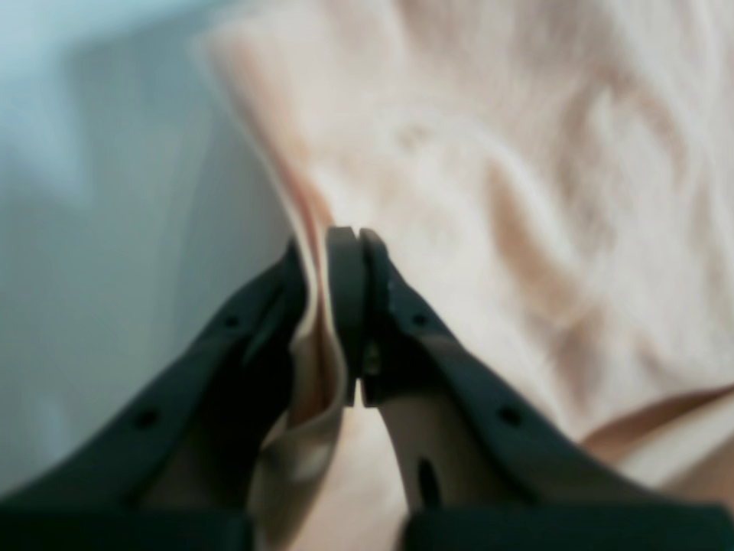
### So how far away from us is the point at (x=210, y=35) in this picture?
~13.1 cm

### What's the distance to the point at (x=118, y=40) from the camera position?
~12.1 cm

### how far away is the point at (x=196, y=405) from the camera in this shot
~6.2 cm

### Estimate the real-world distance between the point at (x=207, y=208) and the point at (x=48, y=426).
~8.3 cm

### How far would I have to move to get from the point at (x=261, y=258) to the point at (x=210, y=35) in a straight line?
~7.4 cm

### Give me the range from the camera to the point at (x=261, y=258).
~13.5 cm

